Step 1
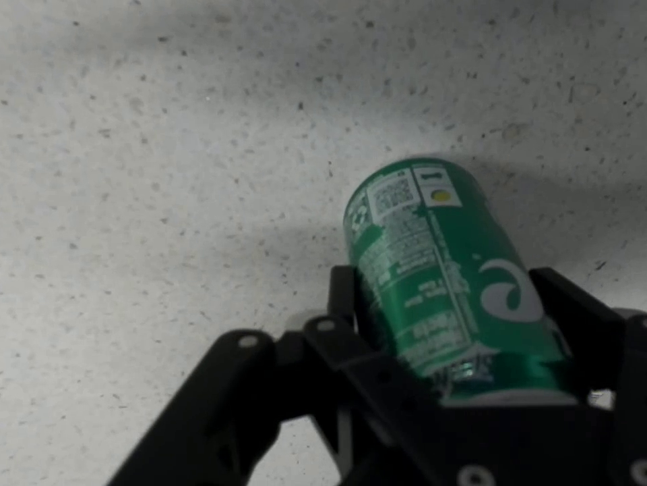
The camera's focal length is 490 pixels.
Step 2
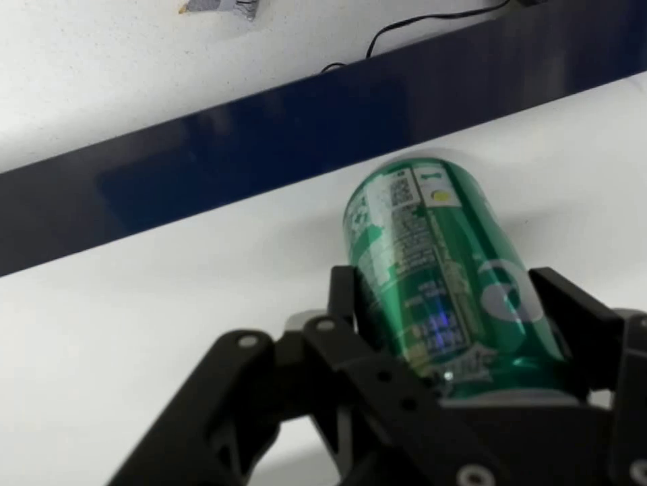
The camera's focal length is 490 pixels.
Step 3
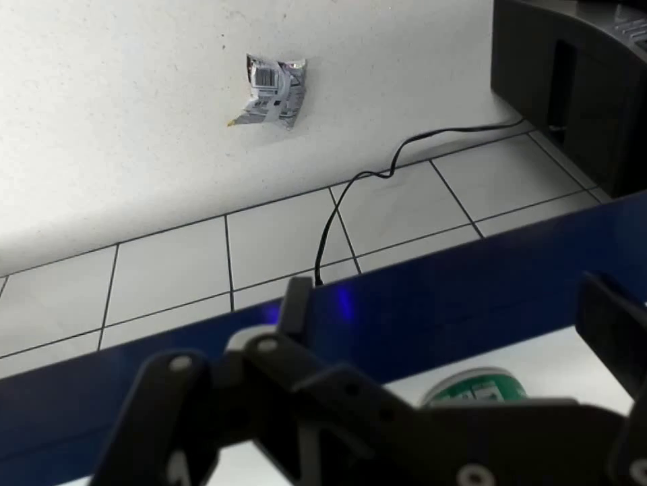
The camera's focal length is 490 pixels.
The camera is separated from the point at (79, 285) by 86.7 cm.
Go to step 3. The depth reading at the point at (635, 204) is 28.2 cm.
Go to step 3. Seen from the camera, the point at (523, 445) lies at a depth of 8.2 cm.
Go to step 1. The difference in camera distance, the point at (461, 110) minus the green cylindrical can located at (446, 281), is 4.3 cm.
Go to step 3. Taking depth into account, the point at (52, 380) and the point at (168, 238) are 66.4 cm apart.
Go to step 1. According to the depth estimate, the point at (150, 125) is 16.7 cm from the camera.
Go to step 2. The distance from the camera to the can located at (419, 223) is 15.1 cm.
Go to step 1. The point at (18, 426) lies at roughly 25.4 cm from the camera.
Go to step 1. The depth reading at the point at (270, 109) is 16.8 cm.
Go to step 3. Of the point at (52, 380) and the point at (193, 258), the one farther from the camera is the point at (193, 258).
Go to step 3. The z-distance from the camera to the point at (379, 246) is 79.8 cm.
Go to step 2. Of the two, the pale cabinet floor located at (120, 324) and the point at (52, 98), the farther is the point at (52, 98).
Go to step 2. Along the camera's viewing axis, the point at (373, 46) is 84.7 cm out.
